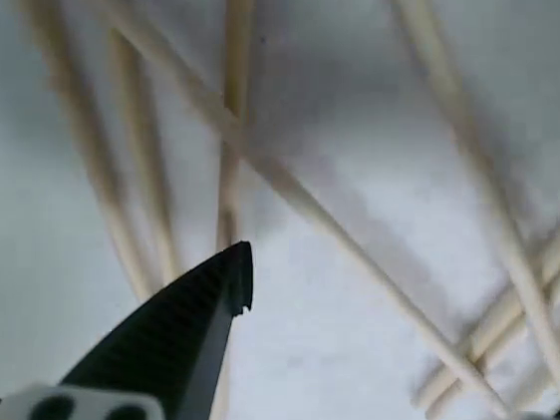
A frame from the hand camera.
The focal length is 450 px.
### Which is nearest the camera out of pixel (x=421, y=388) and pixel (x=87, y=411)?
Pixel (x=87, y=411).

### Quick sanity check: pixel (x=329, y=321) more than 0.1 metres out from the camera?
Yes.

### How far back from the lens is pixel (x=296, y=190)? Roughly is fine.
Roughly 0.13 metres.

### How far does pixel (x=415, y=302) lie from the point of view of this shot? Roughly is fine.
Roughly 0.15 metres.

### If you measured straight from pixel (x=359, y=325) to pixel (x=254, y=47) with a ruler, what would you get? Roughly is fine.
Roughly 0.10 metres.

